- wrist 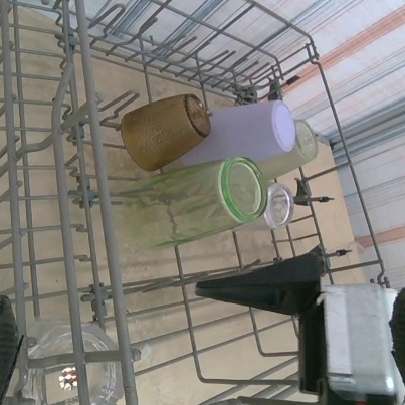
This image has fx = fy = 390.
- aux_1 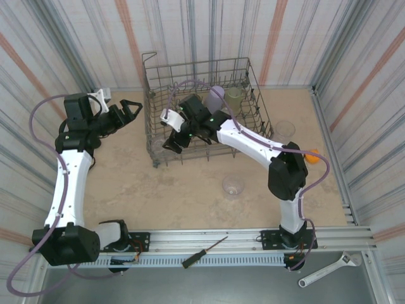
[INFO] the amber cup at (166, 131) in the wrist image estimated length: 9.6cm.
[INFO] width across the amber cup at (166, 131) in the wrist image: 6.6cm.
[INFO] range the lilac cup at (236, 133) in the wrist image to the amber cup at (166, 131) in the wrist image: 8.8cm.
